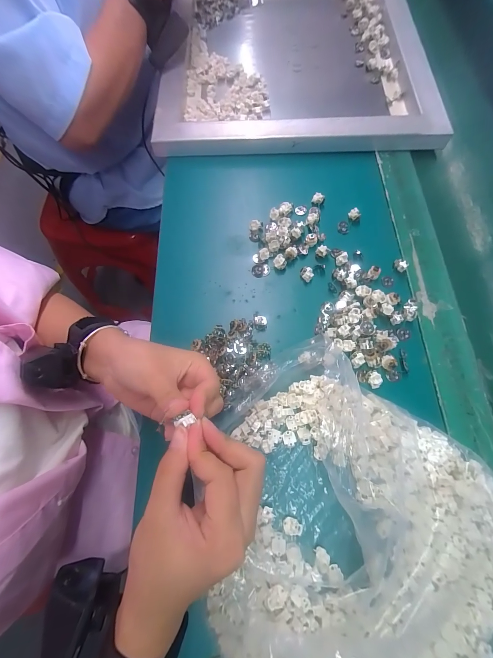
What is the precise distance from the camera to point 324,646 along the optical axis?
0.201 m

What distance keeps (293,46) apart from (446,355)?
0.578 m

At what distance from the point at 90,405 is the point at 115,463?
106 millimetres

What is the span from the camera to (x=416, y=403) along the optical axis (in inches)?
11.78

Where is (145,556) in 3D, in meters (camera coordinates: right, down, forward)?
(-0.060, 0.134, 0.171)

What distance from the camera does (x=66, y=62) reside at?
35.1 centimetres

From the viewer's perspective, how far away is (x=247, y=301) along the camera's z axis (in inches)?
13.54

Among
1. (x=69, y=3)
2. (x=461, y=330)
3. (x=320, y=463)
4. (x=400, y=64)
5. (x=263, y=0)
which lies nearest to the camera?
(x=320, y=463)

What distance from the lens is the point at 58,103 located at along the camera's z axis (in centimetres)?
36.6

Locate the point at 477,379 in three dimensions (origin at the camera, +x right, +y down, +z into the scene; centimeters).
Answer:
(24.2, 5.3, 30.2)

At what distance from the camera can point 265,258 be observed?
0.352 m

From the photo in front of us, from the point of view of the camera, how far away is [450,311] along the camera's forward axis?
332mm

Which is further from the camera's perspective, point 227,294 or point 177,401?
point 227,294

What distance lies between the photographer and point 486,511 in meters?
0.246

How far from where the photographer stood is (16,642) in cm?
30.2

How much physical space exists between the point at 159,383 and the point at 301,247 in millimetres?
241

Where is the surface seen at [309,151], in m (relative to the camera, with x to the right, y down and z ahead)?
(0.092, -0.258, 0.420)

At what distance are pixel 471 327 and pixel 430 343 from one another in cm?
6.1

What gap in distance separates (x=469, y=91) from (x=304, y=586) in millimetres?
685

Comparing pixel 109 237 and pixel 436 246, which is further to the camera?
pixel 109 237

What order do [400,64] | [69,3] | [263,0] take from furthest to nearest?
1. [263,0]
2. [400,64]
3. [69,3]

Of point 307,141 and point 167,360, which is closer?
point 167,360

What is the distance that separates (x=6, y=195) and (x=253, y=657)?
212.6cm
